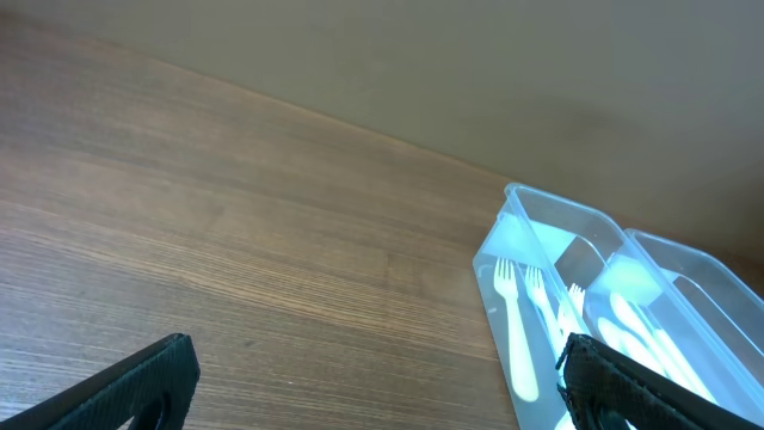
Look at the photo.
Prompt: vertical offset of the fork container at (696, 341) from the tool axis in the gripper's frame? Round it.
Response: Down by 7 inches.

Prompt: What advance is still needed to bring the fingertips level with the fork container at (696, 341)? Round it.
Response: 8 inches.

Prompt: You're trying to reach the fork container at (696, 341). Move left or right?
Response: Right.

